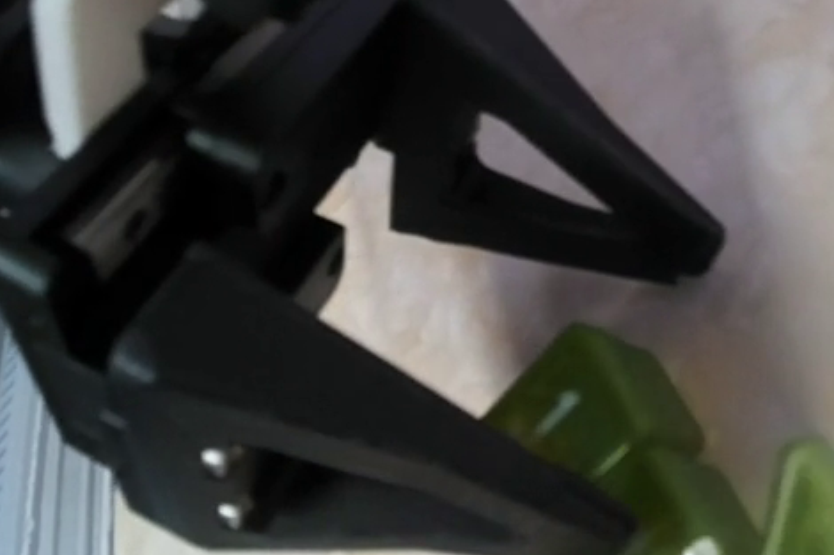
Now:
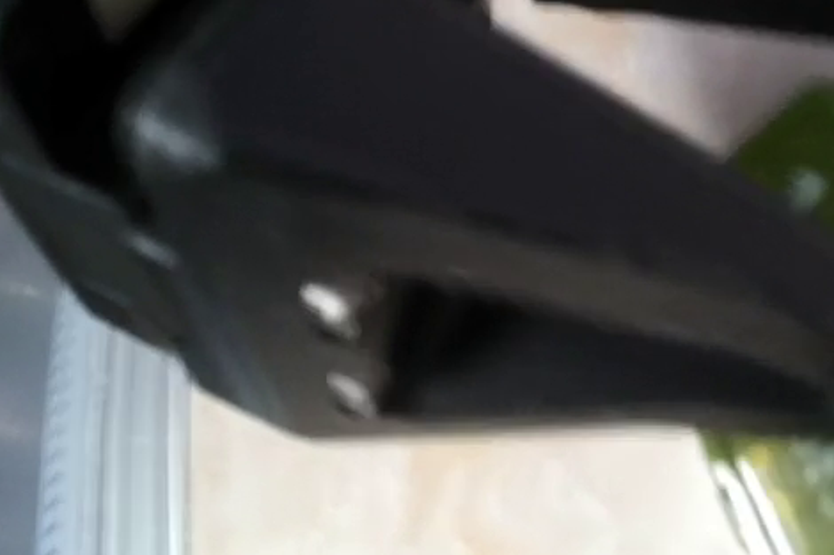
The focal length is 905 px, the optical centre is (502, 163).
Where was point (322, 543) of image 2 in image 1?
out of view
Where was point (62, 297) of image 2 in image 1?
out of view
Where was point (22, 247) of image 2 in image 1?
out of view
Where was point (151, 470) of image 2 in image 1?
out of view
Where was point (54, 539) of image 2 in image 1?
out of view
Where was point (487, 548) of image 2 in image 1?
out of view
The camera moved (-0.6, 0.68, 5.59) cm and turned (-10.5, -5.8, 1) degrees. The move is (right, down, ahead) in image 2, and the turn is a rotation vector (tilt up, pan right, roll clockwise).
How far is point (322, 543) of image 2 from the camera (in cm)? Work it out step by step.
Match in image 1: out of view, so can't triangulate
Estimated depth ≈ 19.9 cm
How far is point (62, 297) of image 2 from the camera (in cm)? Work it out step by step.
Match in image 1: out of view, so can't triangulate
Estimated depth ≈ 40.8 cm
